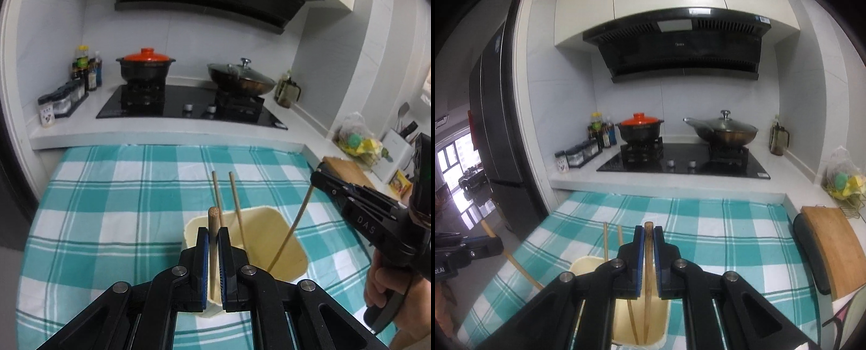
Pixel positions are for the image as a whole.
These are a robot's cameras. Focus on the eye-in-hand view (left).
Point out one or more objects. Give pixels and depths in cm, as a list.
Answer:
- cream holder (290, 252): 26.0 cm

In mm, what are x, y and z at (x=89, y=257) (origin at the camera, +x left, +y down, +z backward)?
(230, 148, -270)

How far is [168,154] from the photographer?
540mm

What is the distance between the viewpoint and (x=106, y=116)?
0.545 metres

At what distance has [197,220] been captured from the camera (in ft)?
0.826

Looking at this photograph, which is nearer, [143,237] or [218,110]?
[143,237]

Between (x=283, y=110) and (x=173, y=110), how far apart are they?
654 millimetres

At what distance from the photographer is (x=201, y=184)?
0.480 metres

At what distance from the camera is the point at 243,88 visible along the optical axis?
70.0 cm

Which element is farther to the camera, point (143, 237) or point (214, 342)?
point (143, 237)

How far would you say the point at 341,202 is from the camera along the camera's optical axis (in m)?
0.143

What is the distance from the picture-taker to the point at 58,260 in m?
0.239

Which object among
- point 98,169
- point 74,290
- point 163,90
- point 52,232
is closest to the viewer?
point 74,290

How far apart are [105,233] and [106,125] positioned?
1.173ft

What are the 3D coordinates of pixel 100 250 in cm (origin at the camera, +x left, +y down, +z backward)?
(21.4, 13.8, -28.8)

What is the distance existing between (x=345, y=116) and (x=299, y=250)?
825 millimetres

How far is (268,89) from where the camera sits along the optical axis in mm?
744

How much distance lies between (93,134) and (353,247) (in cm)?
82.8
